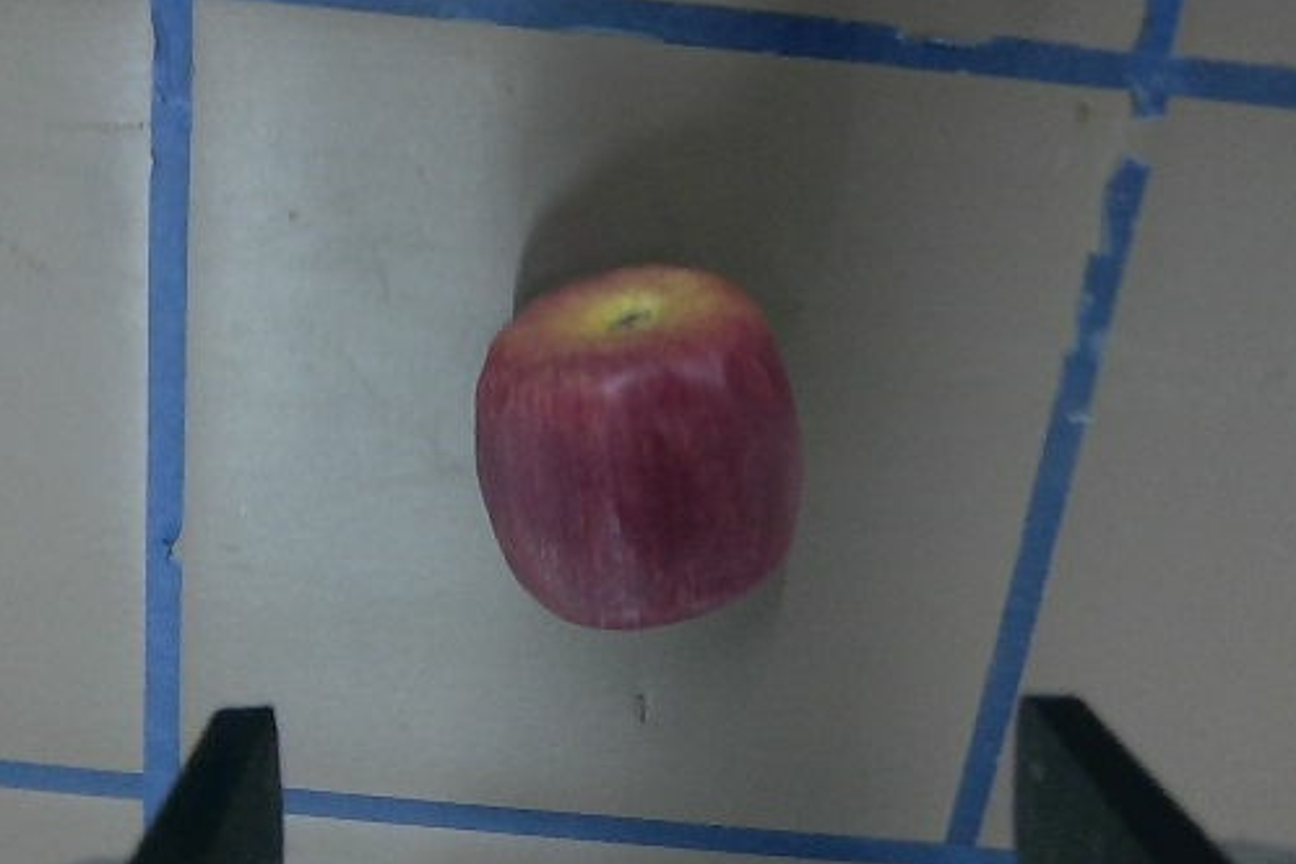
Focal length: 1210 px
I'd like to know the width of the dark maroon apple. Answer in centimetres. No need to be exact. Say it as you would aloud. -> Seven centimetres.
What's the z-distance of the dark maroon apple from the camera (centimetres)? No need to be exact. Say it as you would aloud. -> Twenty-five centimetres.
